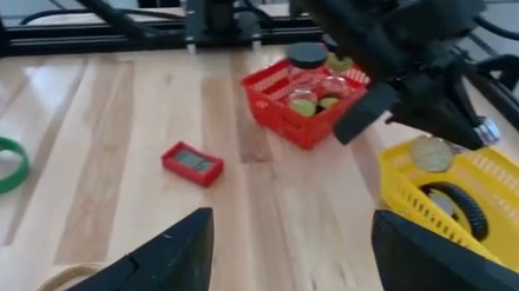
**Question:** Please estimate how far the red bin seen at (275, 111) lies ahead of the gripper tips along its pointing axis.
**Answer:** 34.1 cm

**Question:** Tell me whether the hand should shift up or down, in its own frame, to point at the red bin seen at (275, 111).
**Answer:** down

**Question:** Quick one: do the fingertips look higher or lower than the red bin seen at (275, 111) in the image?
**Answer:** lower

